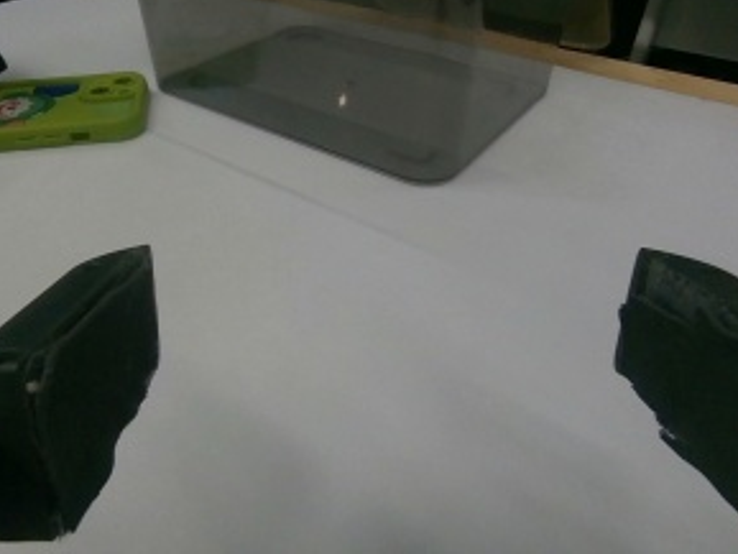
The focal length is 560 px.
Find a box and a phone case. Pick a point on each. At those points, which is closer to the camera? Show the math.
Box: at (315, 37), depth ≈ 27.3 cm
Phone case: at (26, 113), depth ≈ 32.6 cm
Comparison: 27.3 < 32.6
Closer to the camera: box
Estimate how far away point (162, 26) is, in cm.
33.9
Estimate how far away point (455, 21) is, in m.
0.234
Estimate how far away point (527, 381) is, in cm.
18.9
